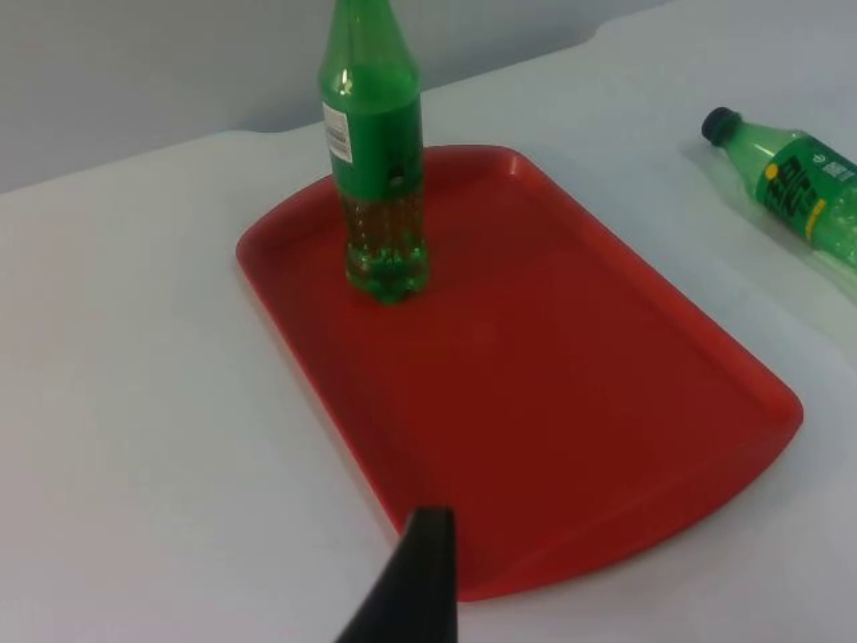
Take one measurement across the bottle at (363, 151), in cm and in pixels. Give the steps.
Real size ≈ 5.6 cm
Edge pixels: (331, 153), (422, 149)
Size in pixels = sqrt((422 - 331)^2 + (153 - 149)^2) = 91 px
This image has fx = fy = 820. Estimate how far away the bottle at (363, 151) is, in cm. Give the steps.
Distance from the camera = focal length * real size / size in pixels = 820 * 5.6 / 91 = 50.5 cm
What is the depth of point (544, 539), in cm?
45.7
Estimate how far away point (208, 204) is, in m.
0.69
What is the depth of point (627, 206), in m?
0.67
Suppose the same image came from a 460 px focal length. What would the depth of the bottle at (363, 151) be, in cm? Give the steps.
Distance from the camera = focal length * real size / size in pixels = 460 * 5.6 / 91 = 28.3 cm
